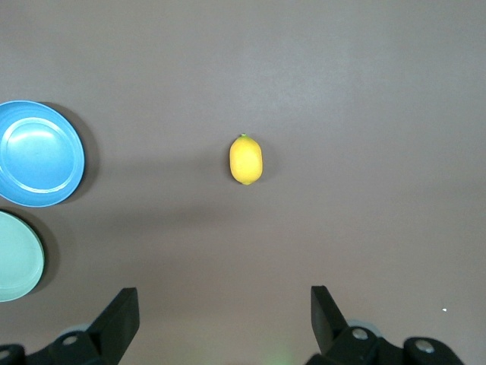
Query: With the gripper fingers opening to 1 inch, is the yellow fruit seen at (245,151) narrow enough to fit between them?
(A) No
(B) Yes
Result: (A)
Query: Select right or left: which side of the blue plate seen at (41,147) is the yellow fruit seen at (245,151) on in the image?
(A) right
(B) left
Result: (A)
